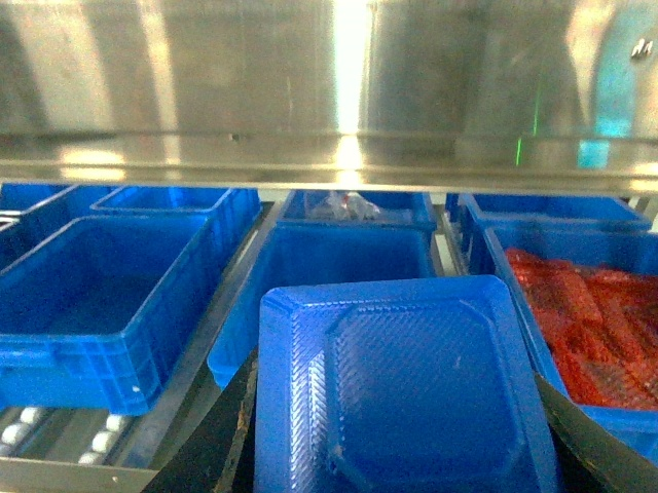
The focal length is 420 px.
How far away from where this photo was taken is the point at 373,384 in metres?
0.07

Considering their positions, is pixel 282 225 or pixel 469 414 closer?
pixel 469 414

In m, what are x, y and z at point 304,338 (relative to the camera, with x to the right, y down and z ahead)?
(-0.006, 0.013, 0.067)

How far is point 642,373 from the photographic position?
613mm

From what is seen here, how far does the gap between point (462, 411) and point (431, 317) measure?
0.050ft

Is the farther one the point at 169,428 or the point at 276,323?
the point at 169,428

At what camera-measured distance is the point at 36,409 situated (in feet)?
2.14

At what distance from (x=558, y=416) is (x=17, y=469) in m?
0.77

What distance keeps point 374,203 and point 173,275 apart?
64.5 centimetres

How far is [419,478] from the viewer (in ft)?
0.20

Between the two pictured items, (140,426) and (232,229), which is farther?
(232,229)

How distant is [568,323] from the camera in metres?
0.69

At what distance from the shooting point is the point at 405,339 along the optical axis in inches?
2.67

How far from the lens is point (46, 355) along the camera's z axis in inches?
22.79

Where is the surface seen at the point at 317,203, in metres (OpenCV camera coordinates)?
(-0.058, -0.136, 1.075)

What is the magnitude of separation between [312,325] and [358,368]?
0.01 m

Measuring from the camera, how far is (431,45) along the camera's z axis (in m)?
0.20

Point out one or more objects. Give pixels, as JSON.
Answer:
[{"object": "open blue bin", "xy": [329, 261]}]
